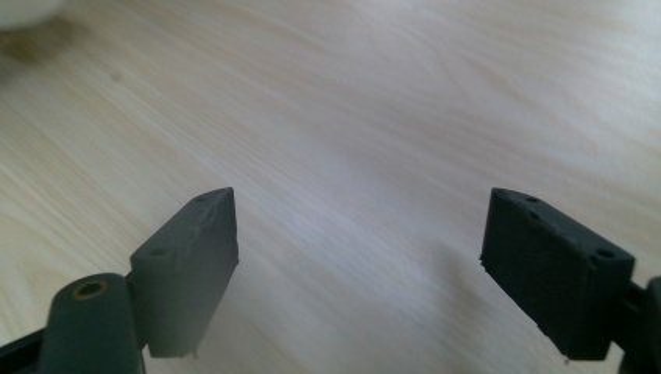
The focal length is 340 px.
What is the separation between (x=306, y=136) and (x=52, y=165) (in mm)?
109

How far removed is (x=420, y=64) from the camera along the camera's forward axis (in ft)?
0.56

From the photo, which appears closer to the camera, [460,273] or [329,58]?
[460,273]

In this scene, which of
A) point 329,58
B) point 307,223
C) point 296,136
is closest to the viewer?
point 307,223

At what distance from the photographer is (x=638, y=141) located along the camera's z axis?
0.14 m

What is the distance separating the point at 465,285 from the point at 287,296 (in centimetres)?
6.2

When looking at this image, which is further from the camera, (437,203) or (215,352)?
(437,203)

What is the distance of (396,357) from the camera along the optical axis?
10.6cm

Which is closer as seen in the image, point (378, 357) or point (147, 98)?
point (378, 357)

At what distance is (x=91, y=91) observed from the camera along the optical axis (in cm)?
16.4

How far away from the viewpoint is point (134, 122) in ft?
0.51

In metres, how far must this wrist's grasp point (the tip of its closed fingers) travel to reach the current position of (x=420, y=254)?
0.03

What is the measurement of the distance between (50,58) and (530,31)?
0.831 ft

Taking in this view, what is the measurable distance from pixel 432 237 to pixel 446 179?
0.03 metres

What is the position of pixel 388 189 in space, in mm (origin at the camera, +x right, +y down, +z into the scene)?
(24, 1, 136)

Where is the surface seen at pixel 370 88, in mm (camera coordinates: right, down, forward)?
(20, -48, 164)

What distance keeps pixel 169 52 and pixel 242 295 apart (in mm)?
137

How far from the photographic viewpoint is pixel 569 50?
17.3 centimetres

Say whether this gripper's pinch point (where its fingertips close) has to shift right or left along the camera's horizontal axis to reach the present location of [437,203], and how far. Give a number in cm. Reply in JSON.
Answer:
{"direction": "right", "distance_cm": 3.3}

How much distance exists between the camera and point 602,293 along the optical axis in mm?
62

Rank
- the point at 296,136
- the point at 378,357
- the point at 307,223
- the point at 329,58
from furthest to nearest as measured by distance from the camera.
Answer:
the point at 329,58
the point at 296,136
the point at 307,223
the point at 378,357

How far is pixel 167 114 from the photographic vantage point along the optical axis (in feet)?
0.51

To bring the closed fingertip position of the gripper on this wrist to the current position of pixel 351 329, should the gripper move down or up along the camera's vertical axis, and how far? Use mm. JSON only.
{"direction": "down", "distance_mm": 40}

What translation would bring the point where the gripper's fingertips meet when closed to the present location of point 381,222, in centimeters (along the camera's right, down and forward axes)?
(1.1, 0.7, 1.7)

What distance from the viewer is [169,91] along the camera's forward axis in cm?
16.4

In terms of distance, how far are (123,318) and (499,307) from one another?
111 millimetres

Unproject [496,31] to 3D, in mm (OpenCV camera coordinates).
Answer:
(89, -83, 180)
